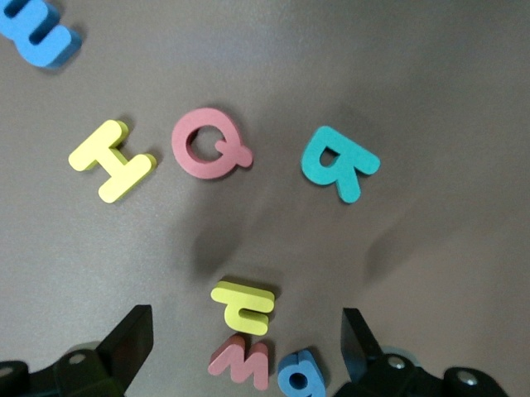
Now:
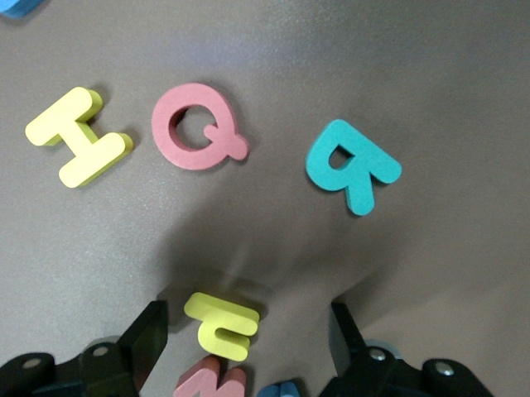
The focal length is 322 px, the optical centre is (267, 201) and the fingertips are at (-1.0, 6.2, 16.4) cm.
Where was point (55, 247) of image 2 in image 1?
[97, 254]
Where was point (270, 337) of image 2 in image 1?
[285, 313]
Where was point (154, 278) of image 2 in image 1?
[183, 272]
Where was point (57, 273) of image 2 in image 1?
[100, 276]
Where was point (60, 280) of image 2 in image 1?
[104, 282]
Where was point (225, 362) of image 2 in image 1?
[249, 337]
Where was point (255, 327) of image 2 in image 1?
[272, 305]
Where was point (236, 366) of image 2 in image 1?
[259, 341]
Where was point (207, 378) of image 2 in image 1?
[235, 352]
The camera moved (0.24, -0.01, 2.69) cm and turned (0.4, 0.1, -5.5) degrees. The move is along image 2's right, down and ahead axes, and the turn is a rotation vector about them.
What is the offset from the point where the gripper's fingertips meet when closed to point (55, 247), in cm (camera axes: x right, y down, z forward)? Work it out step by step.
In image 1: (97, 254)
Lens distortion: small
Corrected for the turn = (97, 254) rotated by (-0.4, -0.1, 5.5) degrees = (92, 240)
Shift in x = 92 − 55 = 37 px
Pixels from centre = 92 − 267 = -175 px
Depth = (focal length × move right − pixels from centre × move ahead) ÷ shift = (322 × 0.24 − (-175) × 2.69) ÷ 37 = (77.28 − (-470.75)) ÷ 37 = 548.03 ÷ 37 = 14.8 cm
Right of the camera ≈ -9.9 cm
Down from the camera ≈ 2.1 cm
From the fingertips = (right, down, depth) − fingertips = (-9.9, 2.1, 14.8) − (-1.0, 6.2, 16.4) = (-8.9, -4.1, -1.6) cm
Would closing now pinch that exact spot? no
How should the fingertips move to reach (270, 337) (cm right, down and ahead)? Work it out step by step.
In image 1: (285, 313)
Lens distortion: small
Corrected for the turn = (285, 313) rotated by (-0.4, -0.1, 5.5) degrees = (274, 317)
Shift in y = 317 − 337 = -20 px
Pixels from centre = 317 − 201 = 116 px
Depth = (focal length × move down − pixels from centre × move ahead) ÷ shift = (322 × (-0.01) − 116 × 2.69) ÷ (-20) = (-3.22 − 312.04) ÷ (-20) = -315.26 ÷ (-20) = 15.8 cm
Right of the camera = (x − centre x) × depth ÷ focal length = (270 − 267) × 15.8 ÷ 322 = 0.1 cm
Down from the camera = (y − centre y) × depth ÷ focal length = (337 − 201) × 15.8 ÷ 322 = 6.7 cm
From the fingertips = (right, down, depth) − fingertips = (0.1, 6.7, 15.8) − (-1.0, 6.2, 16.4) = (1.1, 0.5, -0.6) cm
Would closing now pinch that exact spot? yes
